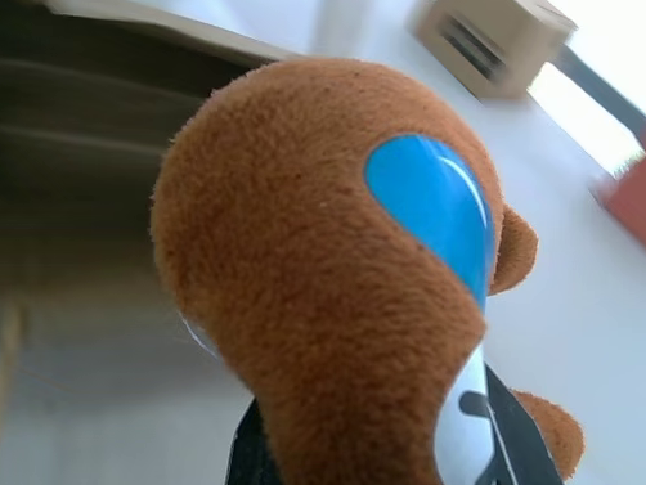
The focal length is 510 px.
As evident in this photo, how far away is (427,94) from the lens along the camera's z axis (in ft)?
0.251

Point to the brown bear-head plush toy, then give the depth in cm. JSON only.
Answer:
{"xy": [332, 338], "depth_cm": 5.1}

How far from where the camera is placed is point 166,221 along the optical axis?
0.064 m

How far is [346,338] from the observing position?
51mm

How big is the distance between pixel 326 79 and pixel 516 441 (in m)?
0.053

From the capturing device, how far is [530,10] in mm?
576

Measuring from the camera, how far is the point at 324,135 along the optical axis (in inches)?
2.44

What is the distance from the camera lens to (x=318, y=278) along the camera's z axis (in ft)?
0.173

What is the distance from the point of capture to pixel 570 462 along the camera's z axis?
0.108m

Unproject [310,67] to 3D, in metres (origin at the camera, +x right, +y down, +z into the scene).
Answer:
(-0.002, -0.023, 0.067)

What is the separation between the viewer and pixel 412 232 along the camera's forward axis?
0.187 ft

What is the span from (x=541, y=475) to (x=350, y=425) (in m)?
0.030

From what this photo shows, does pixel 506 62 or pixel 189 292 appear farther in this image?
pixel 506 62

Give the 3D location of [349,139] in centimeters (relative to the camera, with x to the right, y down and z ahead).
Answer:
(0.3, -1.2, 6.2)

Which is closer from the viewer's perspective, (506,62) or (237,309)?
(237,309)

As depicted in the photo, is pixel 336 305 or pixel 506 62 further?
pixel 506 62
